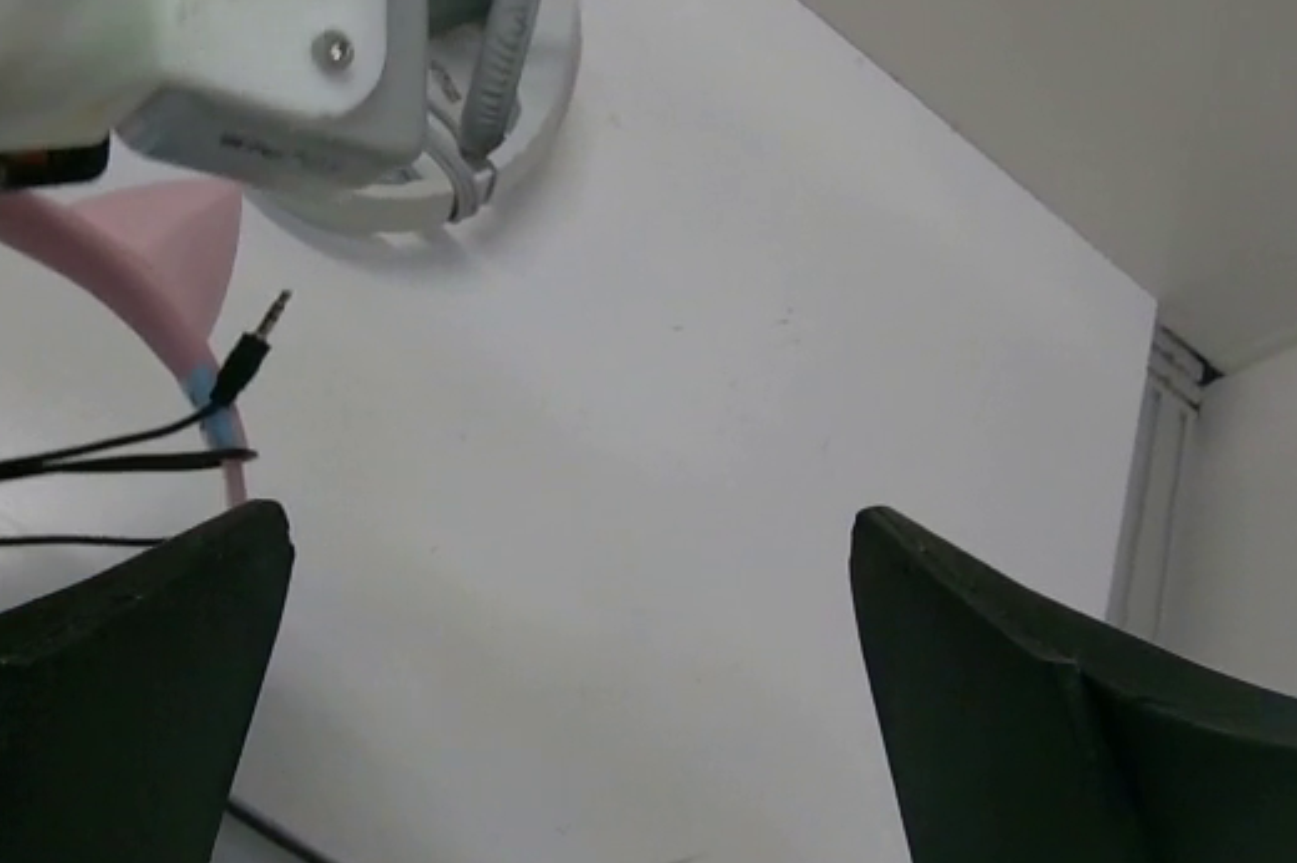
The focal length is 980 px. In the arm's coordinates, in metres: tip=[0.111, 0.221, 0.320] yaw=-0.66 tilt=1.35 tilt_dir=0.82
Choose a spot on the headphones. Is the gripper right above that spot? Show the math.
Headphones: at (500, 11)
Going straight down, the gripper lands at: (306, 750)
Offset right in the picture ≈ 0.039 m
Offset up in the picture ≈ 0.358 m
Picture right, in the arm's axes = (cos(yaw), sin(yaw)) = (cos(-0.66), sin(-0.66)) = (0.790, -0.613)
Picture up, in the arm's axes = (-sin(yaw), cos(yaw)) = (0.613, 0.790)
Move = offset right * picture right + offset up * picture up = 0.039 * (0.790, -0.613) + 0.358 * (0.613, 0.790) = (0.250, 0.259) m
Target = tip + move = (0.111, 0.221) + (0.250, 0.259) = (0.361, 0.480) m
Length of the move = sqrt(0.250^2 + 0.259^2) = 0.360 m
Lined up (within 0.02 m)? 0.360 >= 0.02, so no
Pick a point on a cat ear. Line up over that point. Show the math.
Cat ear: at (178, 228)
Going straight down, the gripper lands at: (306, 750)
Offset right in the picture ≈ -0.073 m
Offset up in the picture ≈ 0.109 m
Picture right, in the arm's axes = (cos(yaw), sin(yaw)) = (cos(-0.66), sin(-0.66)) = (0.790, -0.613)
Picture up, in the arm's axes = (-sin(yaw), cos(yaw)) = (0.613, 0.790)
Move = offset right * picture right + offset up * picture up = -0.073 * (0.790, -0.613) + 0.109 * (0.613, 0.790) = (0.009, 0.131) m
Target = tip + move = (0.111, 0.221) + (0.009, 0.131) = (0.120, 0.352) m
Length of the move = sqrt(0.009^2 + 0.131^2) = 0.131 m
Lined up to begin with (within 0.02 m)? 0.131 >= 0.02, so no
